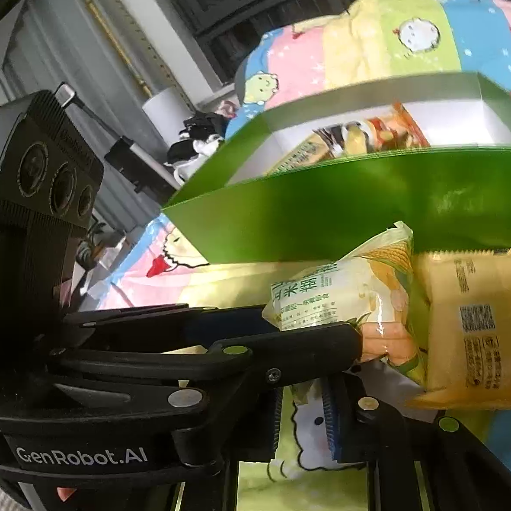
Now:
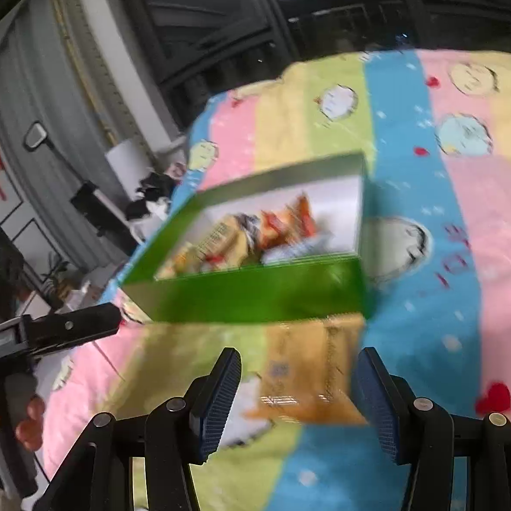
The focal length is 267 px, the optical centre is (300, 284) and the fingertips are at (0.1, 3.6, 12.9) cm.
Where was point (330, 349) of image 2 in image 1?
out of view
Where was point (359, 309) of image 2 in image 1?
out of view
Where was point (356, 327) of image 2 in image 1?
out of view
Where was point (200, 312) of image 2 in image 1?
[293, 240]
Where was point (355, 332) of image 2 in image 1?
out of view
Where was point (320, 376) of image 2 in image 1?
out of view
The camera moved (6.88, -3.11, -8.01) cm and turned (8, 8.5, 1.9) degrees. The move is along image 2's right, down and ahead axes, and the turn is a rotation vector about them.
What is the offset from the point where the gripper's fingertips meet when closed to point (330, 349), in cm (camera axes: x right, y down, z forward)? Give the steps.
In image 1: out of view, so can't triangulate
Depth ~ 17.3 cm
Right of the camera = (x - centre x) * depth / focal length = (330 - 300) * 17.3 / 267 = 1.9 cm
Down from the camera = (y - centre y) * depth / focal length = (349 - 284) * 17.3 / 267 = 4.2 cm
Offset = (right, down, depth) - fingertips = (1.9, 4.2, 17.3) - (0.1, 3.6, 12.9) = (1.8, 0.6, 4.4) cm
Is that point where the fingertips would close? no
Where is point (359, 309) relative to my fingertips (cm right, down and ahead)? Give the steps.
In image 1: out of view, so can't triangulate
Depth ~ 19.9 cm
Right of the camera = (x - centre x) * depth / focal length = (359 - 300) * 19.9 / 267 = 4.4 cm
Down from the camera = (y - centre y) * depth / focal length = (309 - 284) * 19.9 / 267 = 1.9 cm
Offset = (right, down, depth) - fingertips = (4.4, 1.9, 19.9) - (0.1, 3.6, 12.9) = (4.3, -1.7, 7.0) cm
Is that point where the fingertips would close? no
